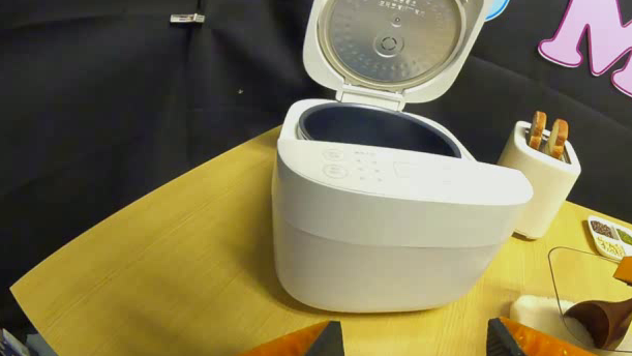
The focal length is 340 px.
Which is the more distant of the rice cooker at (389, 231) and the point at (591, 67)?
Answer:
The point at (591, 67) sits farther back.
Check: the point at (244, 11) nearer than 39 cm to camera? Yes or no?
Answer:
no
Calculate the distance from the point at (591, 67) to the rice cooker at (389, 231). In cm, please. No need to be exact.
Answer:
approx 72 cm
